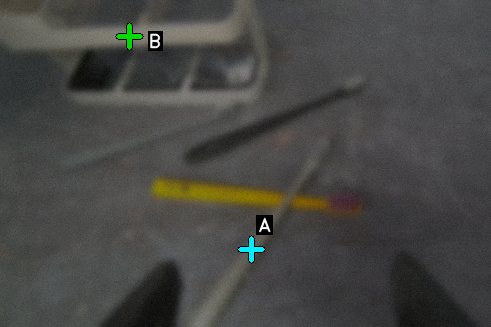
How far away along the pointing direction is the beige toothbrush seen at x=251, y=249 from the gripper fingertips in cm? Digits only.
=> 8.7
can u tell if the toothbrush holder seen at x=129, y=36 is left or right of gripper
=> left
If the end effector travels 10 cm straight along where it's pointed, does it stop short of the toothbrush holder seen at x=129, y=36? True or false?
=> True
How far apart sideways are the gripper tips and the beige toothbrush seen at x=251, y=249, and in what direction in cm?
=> left 2.3
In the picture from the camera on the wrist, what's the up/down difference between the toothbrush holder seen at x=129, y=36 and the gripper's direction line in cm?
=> up 4.6
